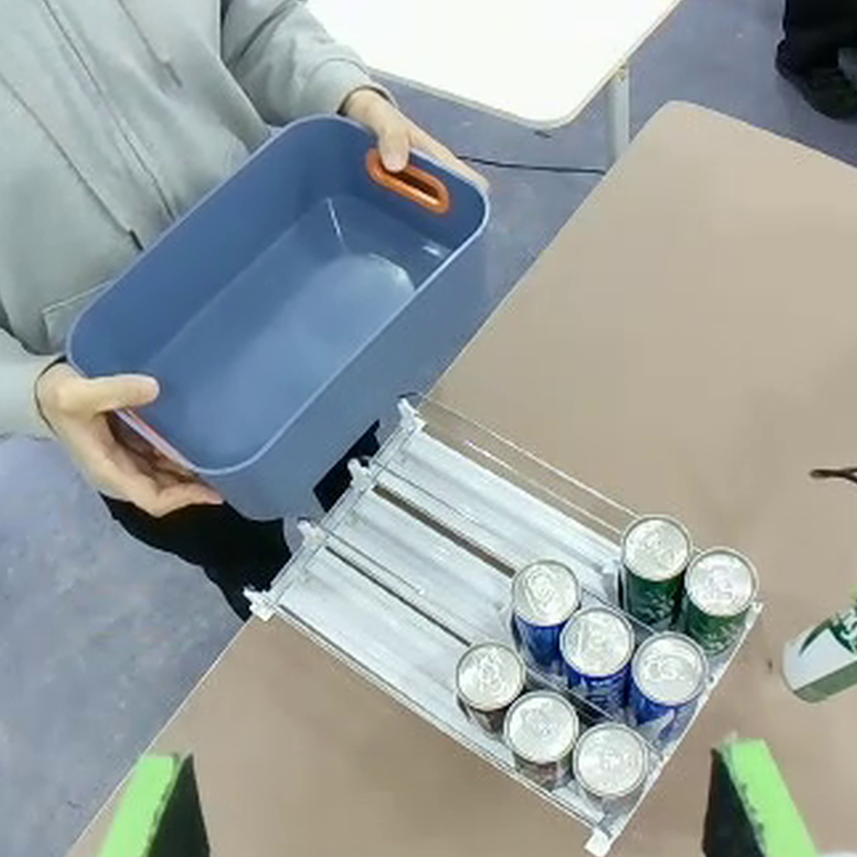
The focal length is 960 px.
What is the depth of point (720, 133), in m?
1.05
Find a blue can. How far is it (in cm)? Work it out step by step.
Location: (598, 640)
Edge pixels: (563, 663), (630, 663)
Span in the image = 630 - 563 = 67 px
True span ≈ 4.6 cm
Depth = focal length · true span / span in the image = 960 · 4.6 / 67 = 65.9 cm
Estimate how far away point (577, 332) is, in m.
0.94
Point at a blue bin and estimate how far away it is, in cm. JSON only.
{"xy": [314, 290], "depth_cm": 75.6}
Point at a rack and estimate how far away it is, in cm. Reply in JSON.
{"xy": [396, 582], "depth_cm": 84.3}
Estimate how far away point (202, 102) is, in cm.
70.3
